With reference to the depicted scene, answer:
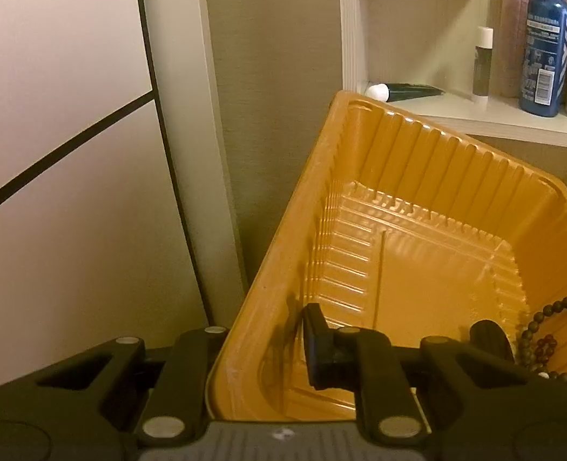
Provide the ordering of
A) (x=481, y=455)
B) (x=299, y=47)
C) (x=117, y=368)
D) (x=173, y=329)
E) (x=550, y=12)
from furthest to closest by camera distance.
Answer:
(x=173, y=329) → (x=299, y=47) → (x=550, y=12) → (x=117, y=368) → (x=481, y=455)

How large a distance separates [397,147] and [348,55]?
83mm

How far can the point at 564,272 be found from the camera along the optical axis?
0.235 meters

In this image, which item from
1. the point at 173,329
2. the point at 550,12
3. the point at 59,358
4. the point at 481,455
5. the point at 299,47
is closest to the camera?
the point at 481,455

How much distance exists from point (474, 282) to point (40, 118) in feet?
1.163

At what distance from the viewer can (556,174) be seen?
14.79 inches

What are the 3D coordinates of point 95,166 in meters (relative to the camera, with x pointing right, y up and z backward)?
(-0.176, 0.058, -0.341)

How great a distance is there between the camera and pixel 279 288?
0.126 meters

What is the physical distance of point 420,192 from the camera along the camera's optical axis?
312mm

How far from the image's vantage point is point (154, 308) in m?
0.462

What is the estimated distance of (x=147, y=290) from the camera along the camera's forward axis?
0.443 m

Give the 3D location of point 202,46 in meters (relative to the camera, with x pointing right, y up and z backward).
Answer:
(-0.085, 0.189, -0.377)

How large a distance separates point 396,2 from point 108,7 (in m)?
0.279

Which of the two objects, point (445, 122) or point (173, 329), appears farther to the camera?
point (173, 329)

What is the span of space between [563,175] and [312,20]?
1.092 ft

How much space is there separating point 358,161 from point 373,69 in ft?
0.445

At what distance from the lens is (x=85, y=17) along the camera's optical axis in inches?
11.26

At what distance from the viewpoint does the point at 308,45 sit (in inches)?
15.62

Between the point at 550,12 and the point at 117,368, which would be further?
the point at 550,12

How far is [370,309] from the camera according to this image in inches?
8.73

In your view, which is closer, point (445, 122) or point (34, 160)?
point (34, 160)

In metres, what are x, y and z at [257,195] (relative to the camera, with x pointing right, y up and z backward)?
(-0.034, 0.046, -0.528)
